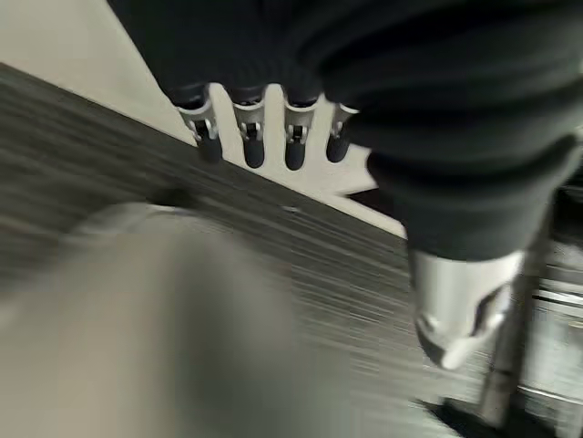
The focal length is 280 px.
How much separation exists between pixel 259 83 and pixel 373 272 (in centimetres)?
76.3

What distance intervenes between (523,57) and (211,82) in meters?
0.071

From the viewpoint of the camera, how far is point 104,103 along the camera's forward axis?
0.544m

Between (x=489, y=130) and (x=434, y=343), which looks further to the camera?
(x=434, y=343)

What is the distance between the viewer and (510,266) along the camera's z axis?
62 millimetres

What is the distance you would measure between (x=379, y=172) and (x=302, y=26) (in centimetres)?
3.3

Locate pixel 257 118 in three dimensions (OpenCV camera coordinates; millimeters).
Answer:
(-19, -59, 145)

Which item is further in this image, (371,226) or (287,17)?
(371,226)

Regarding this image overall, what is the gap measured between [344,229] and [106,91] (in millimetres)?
581

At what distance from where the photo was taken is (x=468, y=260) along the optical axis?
6.1 cm

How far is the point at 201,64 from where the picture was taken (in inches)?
2.86

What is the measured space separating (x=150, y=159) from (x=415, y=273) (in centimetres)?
61.5

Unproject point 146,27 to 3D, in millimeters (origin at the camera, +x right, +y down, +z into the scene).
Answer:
(-34, -47, 64)

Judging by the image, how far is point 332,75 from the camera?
61mm

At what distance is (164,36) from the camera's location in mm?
66

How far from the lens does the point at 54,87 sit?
1.676 ft

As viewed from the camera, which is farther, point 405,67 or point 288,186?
point 288,186

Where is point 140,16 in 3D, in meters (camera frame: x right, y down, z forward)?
(-0.034, -0.048, 0.062)

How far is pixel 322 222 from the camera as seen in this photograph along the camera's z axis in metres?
0.725

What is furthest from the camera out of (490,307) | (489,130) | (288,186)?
(288,186)

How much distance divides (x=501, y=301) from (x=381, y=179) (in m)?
0.041

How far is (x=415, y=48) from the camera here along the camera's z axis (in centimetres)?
4.6

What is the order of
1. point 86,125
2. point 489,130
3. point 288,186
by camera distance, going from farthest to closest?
point 288,186
point 86,125
point 489,130
